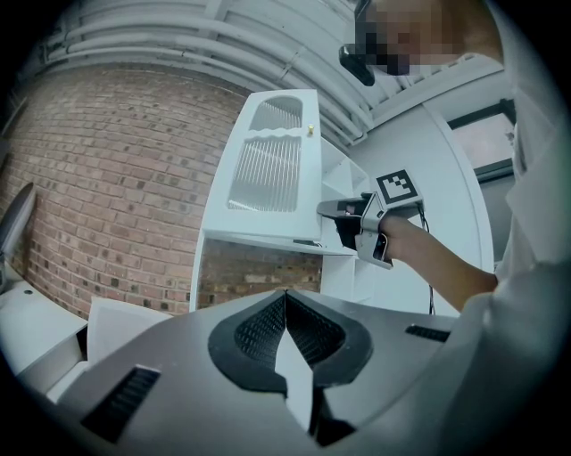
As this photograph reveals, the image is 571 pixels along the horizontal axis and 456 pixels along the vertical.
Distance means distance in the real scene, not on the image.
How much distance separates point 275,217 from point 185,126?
0.835 meters

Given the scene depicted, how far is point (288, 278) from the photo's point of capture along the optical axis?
2.613 ft

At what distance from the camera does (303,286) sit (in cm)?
85.1

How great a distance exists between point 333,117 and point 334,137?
339 mm

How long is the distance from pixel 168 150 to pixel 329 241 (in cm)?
106.7

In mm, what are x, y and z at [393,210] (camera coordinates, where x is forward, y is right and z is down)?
(180, 173, -23)

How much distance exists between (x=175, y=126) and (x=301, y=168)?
2.722 feet

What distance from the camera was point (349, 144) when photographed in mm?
1557

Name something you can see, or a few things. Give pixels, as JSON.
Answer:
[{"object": "door", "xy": [267, 169]}]

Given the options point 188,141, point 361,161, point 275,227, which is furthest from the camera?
point 361,161

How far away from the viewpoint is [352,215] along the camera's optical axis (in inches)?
8.82

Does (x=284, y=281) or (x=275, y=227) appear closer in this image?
(x=275, y=227)

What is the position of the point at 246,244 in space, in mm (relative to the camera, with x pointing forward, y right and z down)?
(690, -198, 103)

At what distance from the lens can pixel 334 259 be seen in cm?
77.2

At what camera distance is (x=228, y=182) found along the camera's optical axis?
1.141 ft

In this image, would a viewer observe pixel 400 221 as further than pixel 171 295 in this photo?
No

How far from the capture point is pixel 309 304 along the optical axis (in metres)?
0.077

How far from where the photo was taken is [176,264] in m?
0.499
